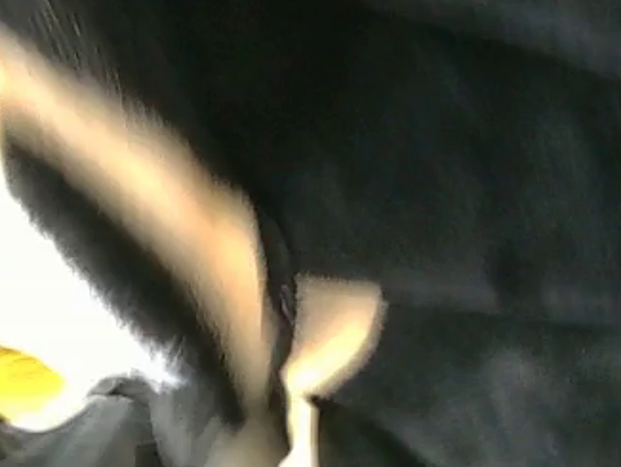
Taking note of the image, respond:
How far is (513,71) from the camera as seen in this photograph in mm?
140

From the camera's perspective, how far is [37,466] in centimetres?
9.5

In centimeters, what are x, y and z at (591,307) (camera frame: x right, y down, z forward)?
(5.5, 1.5, 15.3)

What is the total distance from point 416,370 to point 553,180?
2.54 inches

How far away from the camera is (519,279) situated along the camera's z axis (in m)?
0.153

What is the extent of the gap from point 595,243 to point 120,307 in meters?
0.089

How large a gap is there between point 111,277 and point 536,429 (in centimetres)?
11.4

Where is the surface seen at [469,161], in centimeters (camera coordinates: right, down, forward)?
(3.0, -1.3, 14.8)

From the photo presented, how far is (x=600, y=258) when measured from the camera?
14.9cm

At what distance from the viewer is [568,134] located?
0.466 ft

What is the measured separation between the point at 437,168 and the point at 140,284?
6.2 centimetres

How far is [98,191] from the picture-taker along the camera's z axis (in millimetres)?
123

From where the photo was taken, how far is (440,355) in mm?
186

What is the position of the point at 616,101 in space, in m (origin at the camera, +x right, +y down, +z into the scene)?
(0.052, -0.022, 0.138)

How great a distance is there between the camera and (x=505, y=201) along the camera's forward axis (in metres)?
0.149

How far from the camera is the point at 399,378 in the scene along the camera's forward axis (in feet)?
0.626
